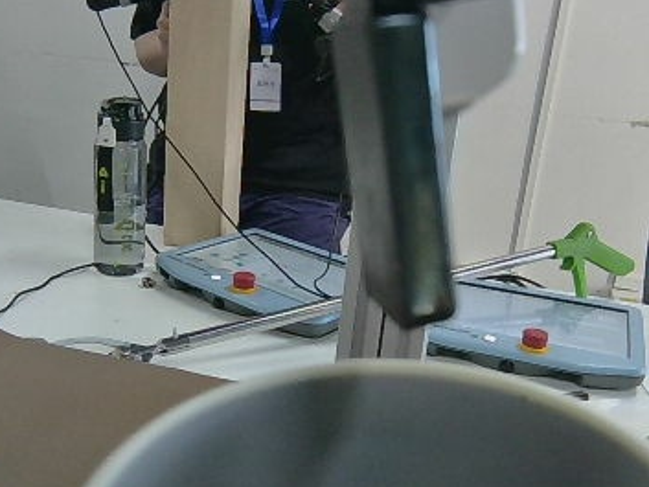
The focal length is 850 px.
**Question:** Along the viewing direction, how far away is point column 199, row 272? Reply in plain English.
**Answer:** Seen from the camera, point column 199, row 272 lies at a depth of 111.8 cm.

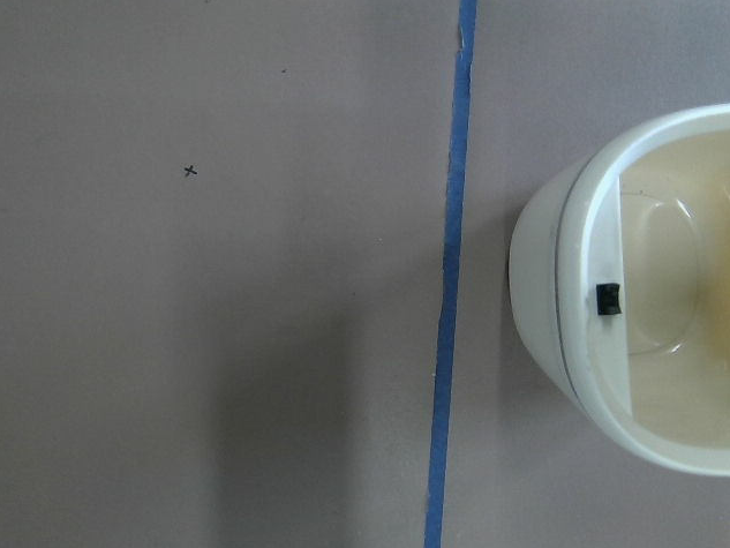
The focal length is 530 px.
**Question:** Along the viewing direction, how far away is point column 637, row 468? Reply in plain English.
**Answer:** Seen from the camera, point column 637, row 468 lies at a depth of 32.7 cm.

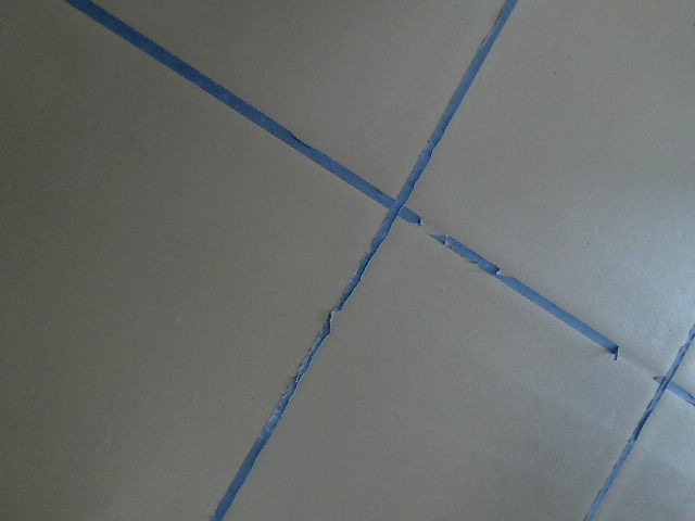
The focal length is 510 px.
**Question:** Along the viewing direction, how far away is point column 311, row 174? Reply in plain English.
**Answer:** Seen from the camera, point column 311, row 174 lies at a depth of 41.5 cm.

